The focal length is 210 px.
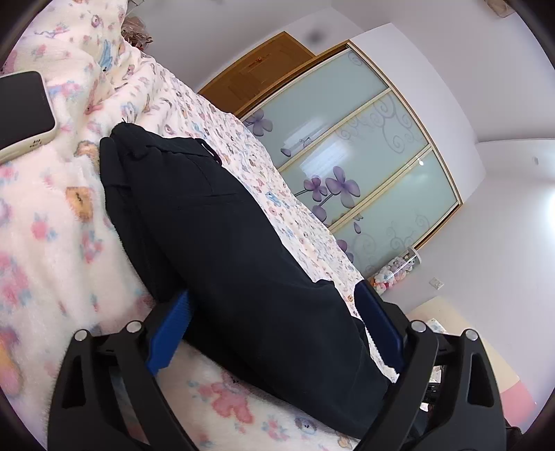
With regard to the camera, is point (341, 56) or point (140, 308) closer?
point (140, 308)

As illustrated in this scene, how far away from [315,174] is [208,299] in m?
2.238

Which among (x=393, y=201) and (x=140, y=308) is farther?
(x=393, y=201)

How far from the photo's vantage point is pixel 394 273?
6.704 feet

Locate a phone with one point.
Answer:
(20,111)

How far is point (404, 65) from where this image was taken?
1733 mm

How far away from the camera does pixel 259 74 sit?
2.446 m

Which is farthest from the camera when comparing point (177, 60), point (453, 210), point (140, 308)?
point (453, 210)

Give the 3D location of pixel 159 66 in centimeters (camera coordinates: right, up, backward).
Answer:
(-21.8, 29.6, -26.5)

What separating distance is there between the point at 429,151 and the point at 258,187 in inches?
100.52

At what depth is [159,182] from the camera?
4.93 inches

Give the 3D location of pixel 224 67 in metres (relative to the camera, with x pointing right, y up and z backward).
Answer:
(-0.792, 2.406, -2.483)

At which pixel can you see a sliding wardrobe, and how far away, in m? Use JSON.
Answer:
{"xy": [364, 166], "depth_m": 2.144}

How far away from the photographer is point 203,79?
8.153 feet

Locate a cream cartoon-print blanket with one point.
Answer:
[45,243]

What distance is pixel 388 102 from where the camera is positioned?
1.940 m

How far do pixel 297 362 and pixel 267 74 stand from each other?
3.202m

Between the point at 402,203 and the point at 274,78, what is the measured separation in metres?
2.269

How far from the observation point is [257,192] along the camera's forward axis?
0.504 m

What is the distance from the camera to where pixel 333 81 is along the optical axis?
1.964m
